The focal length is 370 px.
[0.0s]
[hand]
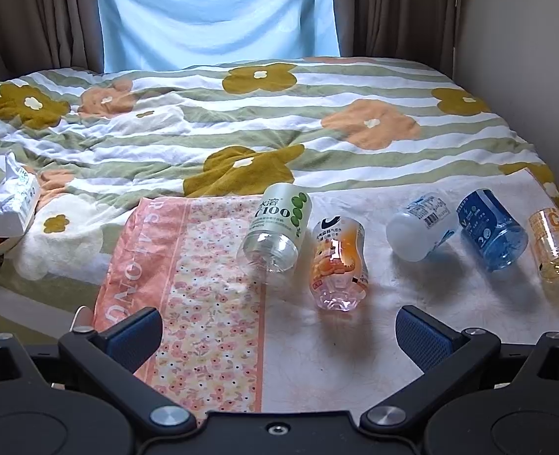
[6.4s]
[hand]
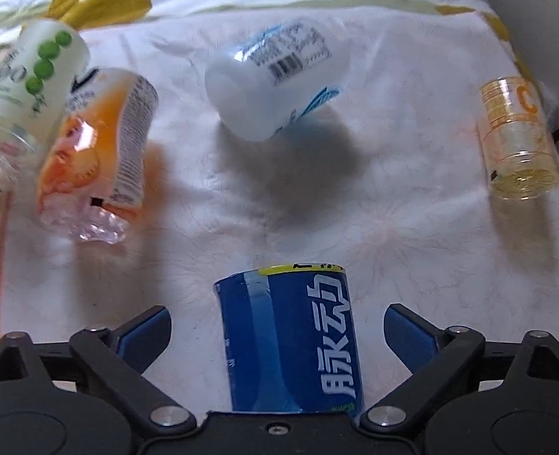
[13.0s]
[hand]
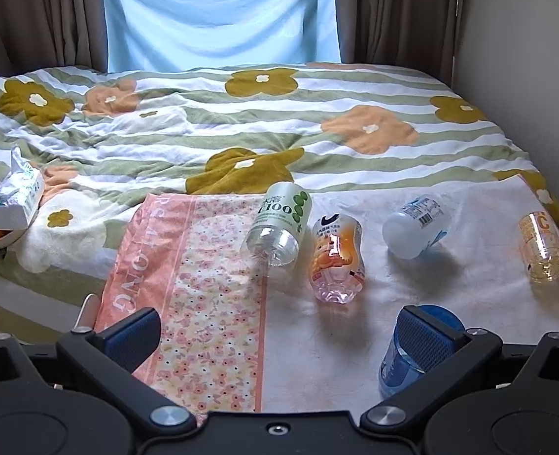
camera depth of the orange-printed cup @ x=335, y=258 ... 36.7 cm
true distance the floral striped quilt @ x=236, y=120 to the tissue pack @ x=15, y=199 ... 67.8 cm
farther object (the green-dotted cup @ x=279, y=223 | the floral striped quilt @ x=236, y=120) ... the floral striped quilt
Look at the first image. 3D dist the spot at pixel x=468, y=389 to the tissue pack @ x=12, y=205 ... 86.1 cm
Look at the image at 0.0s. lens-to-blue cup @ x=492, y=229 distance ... 37.3 cm
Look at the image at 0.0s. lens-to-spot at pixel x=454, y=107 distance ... 105.5 cm
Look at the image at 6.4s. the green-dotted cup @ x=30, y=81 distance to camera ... 17.1 cm
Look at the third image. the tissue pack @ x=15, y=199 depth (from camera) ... 66.3 cm
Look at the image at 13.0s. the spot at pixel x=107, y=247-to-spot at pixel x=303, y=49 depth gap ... 94.4 cm
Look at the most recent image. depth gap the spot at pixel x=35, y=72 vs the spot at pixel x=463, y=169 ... 44.1 cm
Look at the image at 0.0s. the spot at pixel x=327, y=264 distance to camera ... 34.8 cm
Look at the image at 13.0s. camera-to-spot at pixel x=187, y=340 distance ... 36.3 cm
